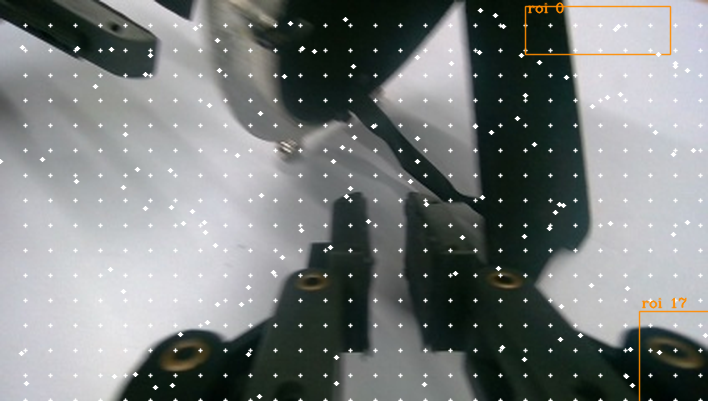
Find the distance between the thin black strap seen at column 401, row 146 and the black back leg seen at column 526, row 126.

0.072 m

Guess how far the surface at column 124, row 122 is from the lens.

0.185 m

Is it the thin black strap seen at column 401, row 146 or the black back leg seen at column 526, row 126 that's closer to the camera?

the black back leg

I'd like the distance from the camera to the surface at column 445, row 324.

0.077 m

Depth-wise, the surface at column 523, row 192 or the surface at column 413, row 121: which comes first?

the surface at column 523, row 192

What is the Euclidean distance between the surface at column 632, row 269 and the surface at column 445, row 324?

0.109 m

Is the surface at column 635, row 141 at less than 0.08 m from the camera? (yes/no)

no

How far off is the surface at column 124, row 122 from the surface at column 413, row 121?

0.149 m

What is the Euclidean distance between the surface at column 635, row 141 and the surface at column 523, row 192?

0.116 m

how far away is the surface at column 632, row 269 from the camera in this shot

0.140 m

